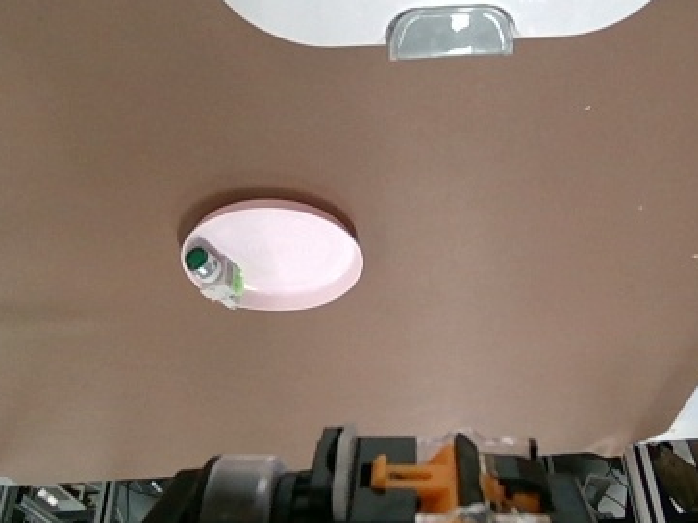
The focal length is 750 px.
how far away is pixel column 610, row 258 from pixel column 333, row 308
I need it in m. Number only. 0.324
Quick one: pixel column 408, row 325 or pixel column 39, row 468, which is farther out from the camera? pixel column 39, row 468
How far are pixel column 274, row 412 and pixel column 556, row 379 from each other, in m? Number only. 0.421
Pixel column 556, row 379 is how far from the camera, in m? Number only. 1.068
